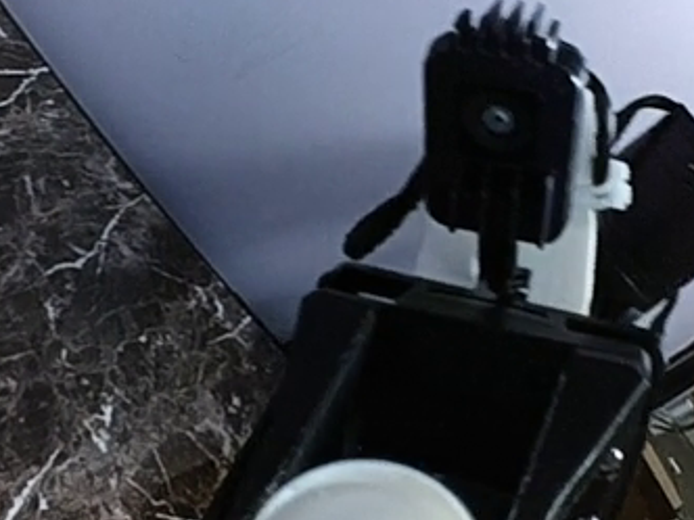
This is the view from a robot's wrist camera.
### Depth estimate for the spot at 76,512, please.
approx. 44.3 cm

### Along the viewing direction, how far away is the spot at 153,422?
approx. 55.4 cm

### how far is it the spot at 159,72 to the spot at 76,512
approx. 49.7 cm

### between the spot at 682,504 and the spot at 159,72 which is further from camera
the spot at 682,504

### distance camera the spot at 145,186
approx. 81.3 cm

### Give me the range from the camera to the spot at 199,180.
approx. 79.6 cm

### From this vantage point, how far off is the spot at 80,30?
approx. 76.5 cm

